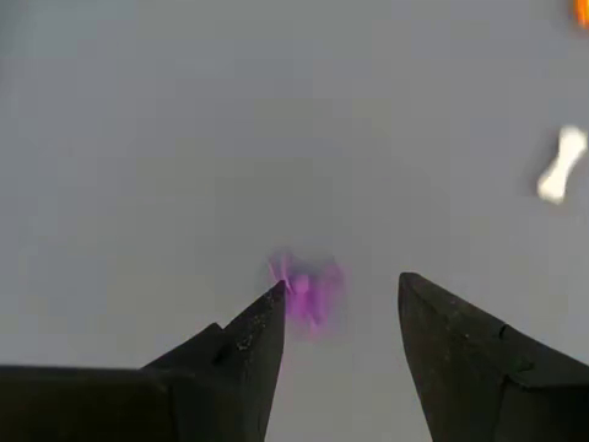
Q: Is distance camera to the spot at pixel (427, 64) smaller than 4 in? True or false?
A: false
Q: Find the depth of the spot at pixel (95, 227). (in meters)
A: About 0.148 m.
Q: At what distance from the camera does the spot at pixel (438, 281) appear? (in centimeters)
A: It's 15.5 cm away.
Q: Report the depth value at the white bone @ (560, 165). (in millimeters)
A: Somewhere near 149 mm.
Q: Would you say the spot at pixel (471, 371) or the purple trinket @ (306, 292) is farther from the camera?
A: The purple trinket @ (306, 292) is farther.
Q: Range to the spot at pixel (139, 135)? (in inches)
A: Around 5.7 in.
